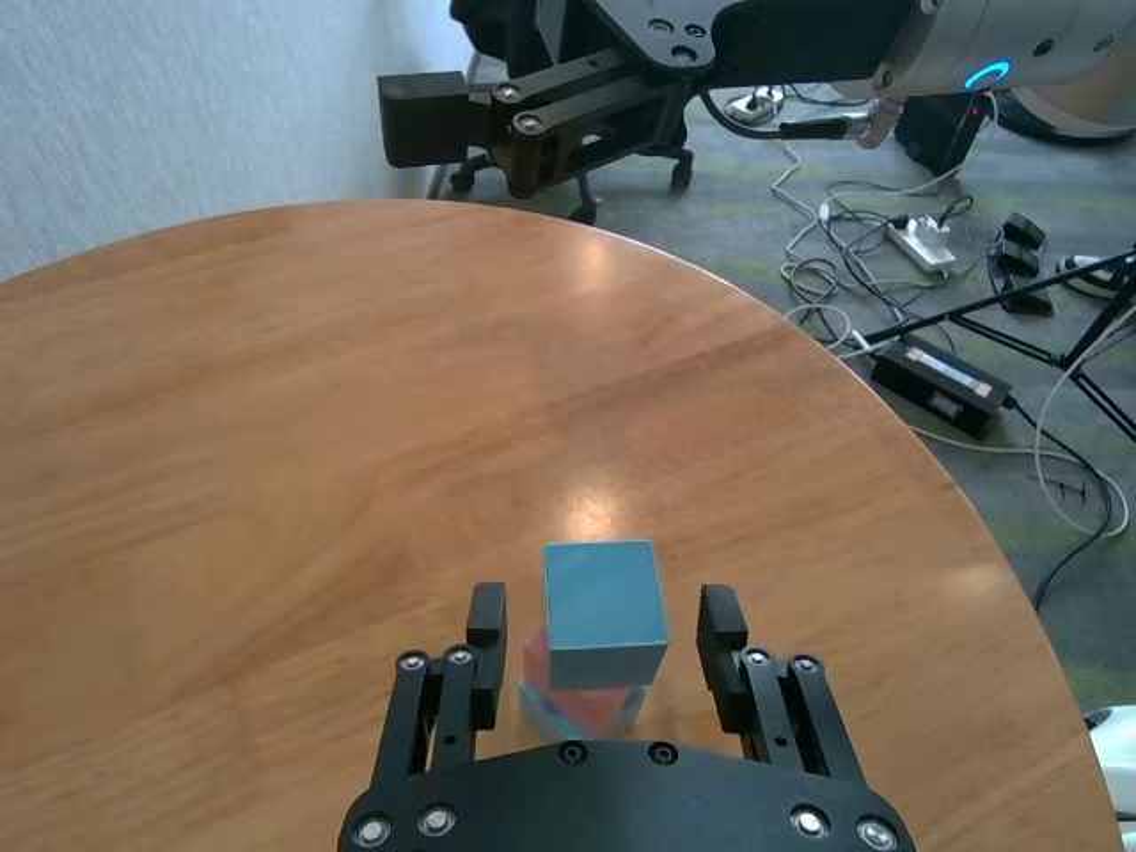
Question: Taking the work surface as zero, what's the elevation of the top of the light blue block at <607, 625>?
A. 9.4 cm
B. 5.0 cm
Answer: A

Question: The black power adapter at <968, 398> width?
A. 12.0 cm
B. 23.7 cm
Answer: A

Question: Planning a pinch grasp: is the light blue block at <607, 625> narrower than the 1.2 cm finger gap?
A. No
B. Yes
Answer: A

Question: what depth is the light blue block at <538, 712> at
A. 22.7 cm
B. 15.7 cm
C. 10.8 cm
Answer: A

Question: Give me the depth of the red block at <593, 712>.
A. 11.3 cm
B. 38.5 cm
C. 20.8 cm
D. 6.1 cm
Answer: C

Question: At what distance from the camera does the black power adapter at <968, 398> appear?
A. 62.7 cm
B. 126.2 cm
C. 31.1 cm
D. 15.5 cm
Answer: B

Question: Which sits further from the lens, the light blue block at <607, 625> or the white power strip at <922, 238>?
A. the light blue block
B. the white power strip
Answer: B

